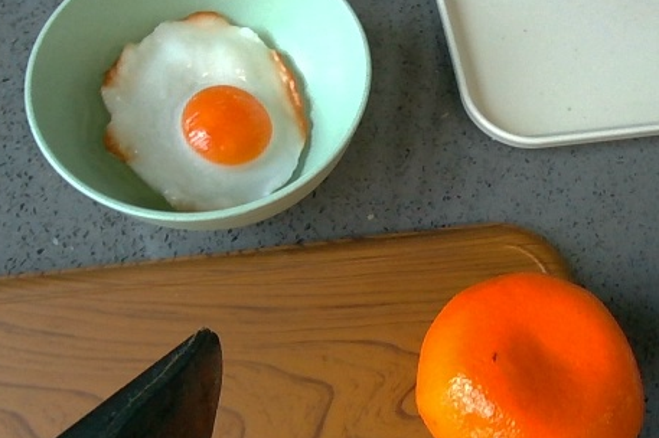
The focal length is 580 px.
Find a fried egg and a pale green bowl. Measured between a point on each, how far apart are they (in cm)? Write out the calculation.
Fried egg: pixel (211, 114), depth: about 24.2 cm
Pale green bowl: pixel (323, 35), depth: about 25.5 cm
Difference in the image plane: about 5.9 cm
Depth difference = 25.5 - 24.2 = 1.3 cm
Straight-line distance = sqrt(difference in the image plane^2 + depth difference^2) = sqrt(5.9^2 + 1.3^2) = 6.0 cm
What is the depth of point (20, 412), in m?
0.210
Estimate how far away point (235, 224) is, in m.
0.217
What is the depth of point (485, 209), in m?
0.270
